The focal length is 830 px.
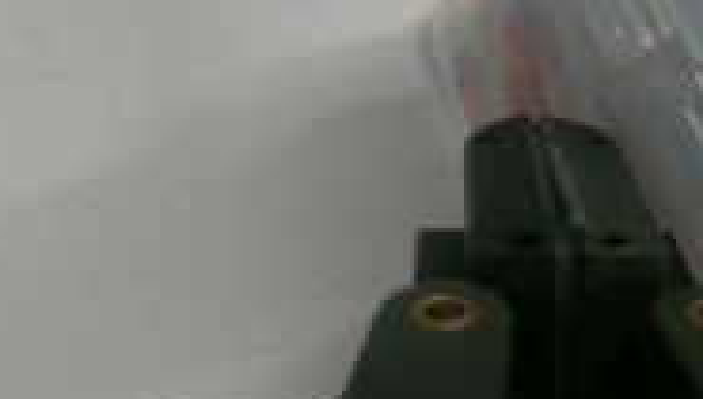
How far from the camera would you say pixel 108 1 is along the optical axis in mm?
137

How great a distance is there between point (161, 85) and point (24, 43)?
0.065 feet

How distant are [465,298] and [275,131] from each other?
6.6 centimetres

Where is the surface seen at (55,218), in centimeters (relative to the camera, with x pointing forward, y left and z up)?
(12.0, 4.0, -0.3)

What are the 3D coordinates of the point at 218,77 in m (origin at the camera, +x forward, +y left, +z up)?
(0.137, 0.020, 0.019)

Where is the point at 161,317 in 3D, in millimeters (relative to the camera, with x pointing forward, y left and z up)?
(122, 26, -17)

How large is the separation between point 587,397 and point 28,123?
87mm

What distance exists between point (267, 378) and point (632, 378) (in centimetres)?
5.9

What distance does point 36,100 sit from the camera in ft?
0.416

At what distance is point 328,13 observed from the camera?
147 millimetres

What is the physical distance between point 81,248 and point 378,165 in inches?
1.84

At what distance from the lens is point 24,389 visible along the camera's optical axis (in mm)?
114

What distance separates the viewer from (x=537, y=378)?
8.3cm

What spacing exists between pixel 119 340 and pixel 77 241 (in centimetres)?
1.5

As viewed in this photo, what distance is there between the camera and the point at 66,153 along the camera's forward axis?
125 mm

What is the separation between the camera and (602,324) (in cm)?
8.0

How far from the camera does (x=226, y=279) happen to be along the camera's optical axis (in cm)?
12.6

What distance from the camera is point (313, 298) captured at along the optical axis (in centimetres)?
12.9
